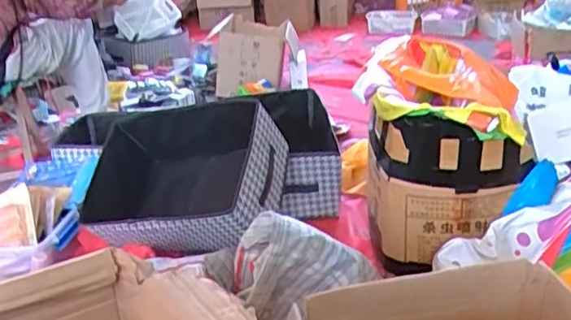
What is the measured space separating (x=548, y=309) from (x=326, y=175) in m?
0.791

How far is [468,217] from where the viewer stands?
3.997 feet

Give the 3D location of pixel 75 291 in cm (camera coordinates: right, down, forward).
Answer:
(-23.8, 15.0, 68.1)

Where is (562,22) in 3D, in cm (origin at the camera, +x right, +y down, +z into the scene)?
(111.3, -55.4, 242.0)

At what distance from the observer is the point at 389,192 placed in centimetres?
124.5

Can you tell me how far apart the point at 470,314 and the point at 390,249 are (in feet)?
1.656

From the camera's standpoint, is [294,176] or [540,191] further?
[294,176]

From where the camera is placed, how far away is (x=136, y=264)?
673mm

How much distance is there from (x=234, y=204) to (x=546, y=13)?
71.71 inches

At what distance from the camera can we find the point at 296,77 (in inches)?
91.30

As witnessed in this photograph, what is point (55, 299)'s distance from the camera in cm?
67.7

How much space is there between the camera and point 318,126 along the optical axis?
1927 mm

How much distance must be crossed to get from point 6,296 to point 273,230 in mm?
507

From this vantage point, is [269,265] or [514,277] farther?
[269,265]

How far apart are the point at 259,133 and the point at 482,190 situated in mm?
471

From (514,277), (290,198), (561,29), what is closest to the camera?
(514,277)

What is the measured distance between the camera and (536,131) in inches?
54.09

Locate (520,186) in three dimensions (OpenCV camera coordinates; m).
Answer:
(0.466, 0.053, 1.196)

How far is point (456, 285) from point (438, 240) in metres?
0.478

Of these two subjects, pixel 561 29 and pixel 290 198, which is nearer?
pixel 290 198

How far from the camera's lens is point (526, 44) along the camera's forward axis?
2396 millimetres

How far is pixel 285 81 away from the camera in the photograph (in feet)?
7.555

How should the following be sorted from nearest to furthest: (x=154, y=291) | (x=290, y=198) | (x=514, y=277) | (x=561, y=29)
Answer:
(x=154, y=291) → (x=514, y=277) → (x=290, y=198) → (x=561, y=29)
